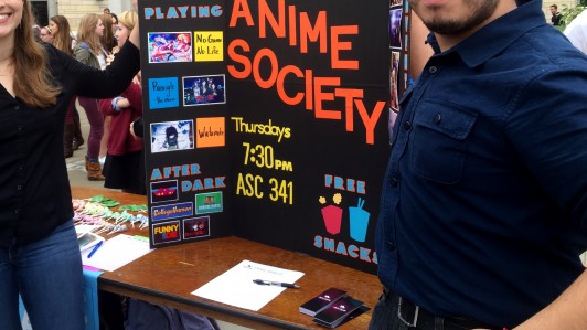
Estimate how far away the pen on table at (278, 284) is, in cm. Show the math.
Edges: (252, 281), (299, 286)
Real size ≈ 17.3 cm
Size in pixels = sqrt((299 - 252)^2 + (286 - 281)^2) = 47 px
Focal length ≈ 550 px
Distance from the camera = focal length * real size / size in pixels = 550 * 17.3 / 47 = 202.4 cm
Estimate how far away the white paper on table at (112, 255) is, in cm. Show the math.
Edges: (86, 266), (145, 237)
Real size ≈ 27.8 cm
Size in pixels = sqrt((145 - 86)^2 + (266 - 237)^2) = 66 px
Distance from the camera = focal length * real size / size in pixels = 550 * 27.8 / 66 = 231.7 cm
